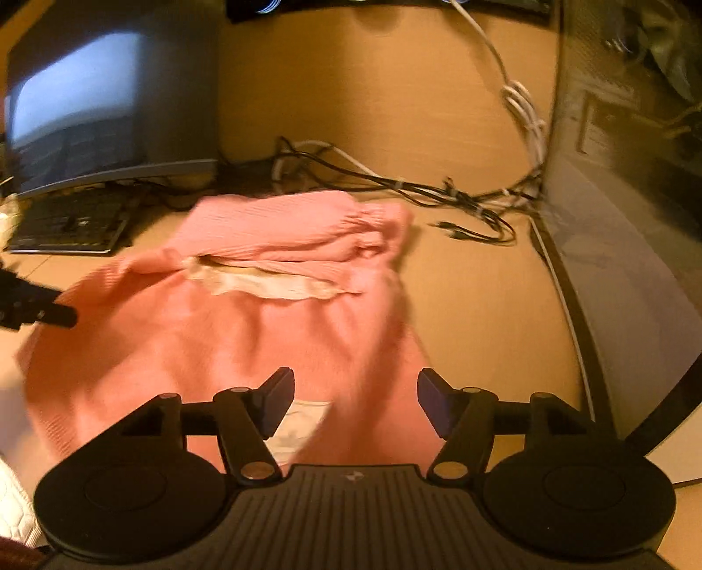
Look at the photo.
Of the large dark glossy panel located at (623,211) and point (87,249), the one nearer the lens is the large dark glossy panel located at (623,211).
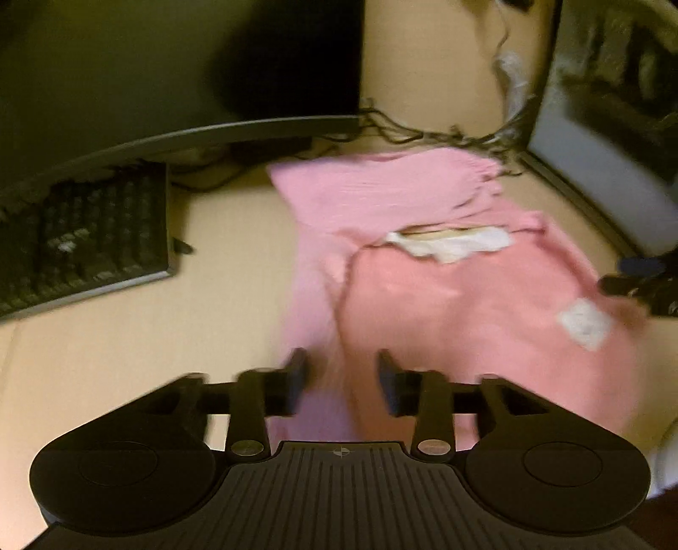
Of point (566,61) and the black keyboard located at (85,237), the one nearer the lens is the black keyboard located at (85,237).
